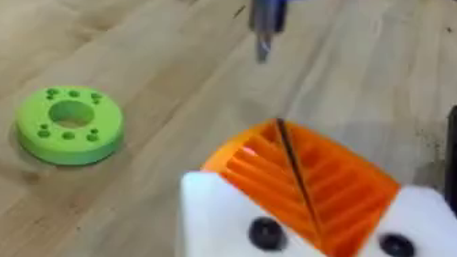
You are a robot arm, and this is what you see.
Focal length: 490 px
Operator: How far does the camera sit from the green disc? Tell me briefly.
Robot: Close to 43.0cm.
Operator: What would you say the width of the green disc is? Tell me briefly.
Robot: About 8.6cm.
